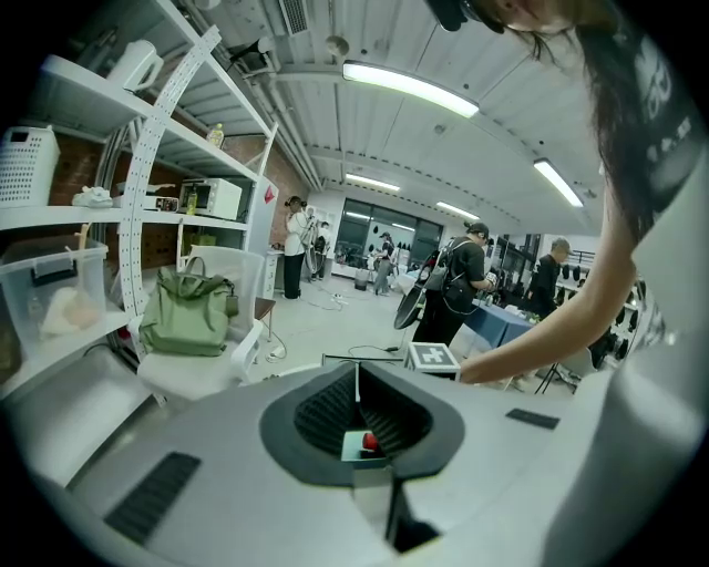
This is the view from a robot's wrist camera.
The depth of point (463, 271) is 1.14 metres.
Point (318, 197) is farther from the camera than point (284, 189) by 1.26 metres.
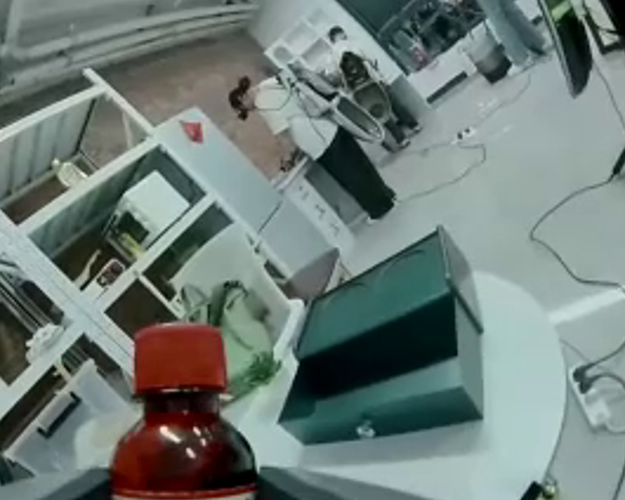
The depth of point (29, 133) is 1.26 metres.
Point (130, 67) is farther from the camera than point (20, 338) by 1.49 metres.
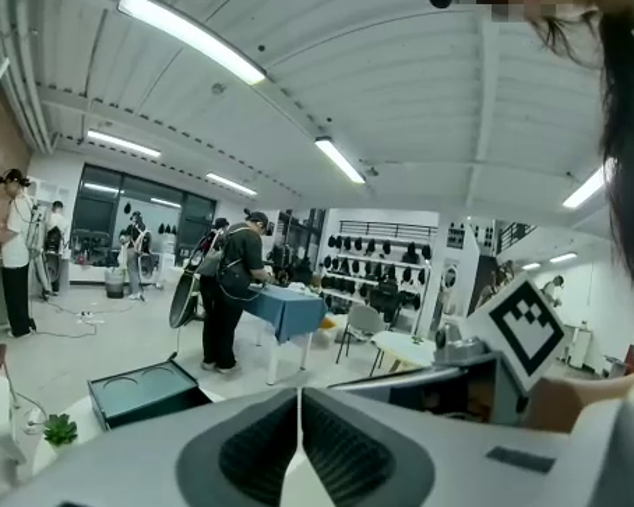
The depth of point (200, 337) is 2.17 metres.
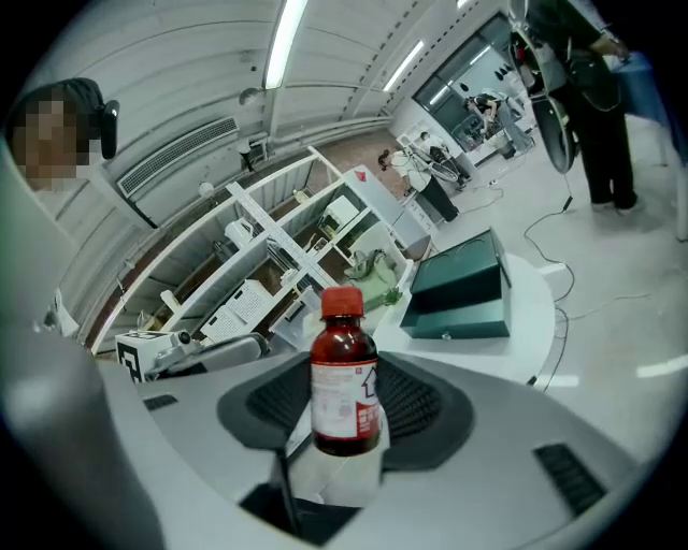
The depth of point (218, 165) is 1.31 metres.
